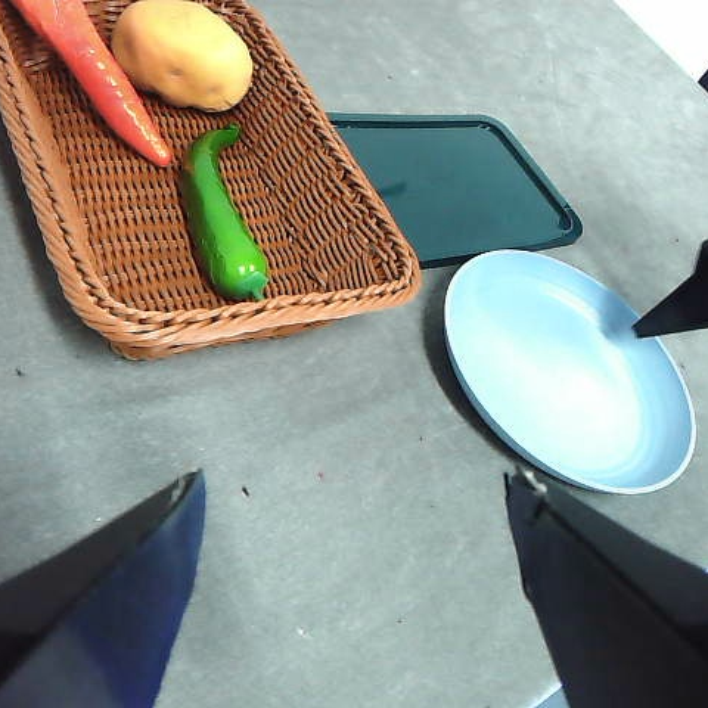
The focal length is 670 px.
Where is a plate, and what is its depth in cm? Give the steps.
Location: (581, 397)
Endpoints: (462, 269), (673, 480)
Size in the image = √((673 − 462)² + (480 − 269)²) = 298 px
Real size ≈ 19.5 cm
Depth = focal length × real size / size in the image = 670 × 19.5 / 298 = 43.8 cm
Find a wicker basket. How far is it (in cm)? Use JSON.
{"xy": [109, 214], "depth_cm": 38.1}
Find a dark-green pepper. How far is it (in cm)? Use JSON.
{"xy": [235, 261], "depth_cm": 36.0}
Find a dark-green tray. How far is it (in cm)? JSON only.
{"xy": [460, 185], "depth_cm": 56.8}
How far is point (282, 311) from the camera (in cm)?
32.3
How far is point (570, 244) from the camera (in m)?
0.584
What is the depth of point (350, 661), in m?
0.303
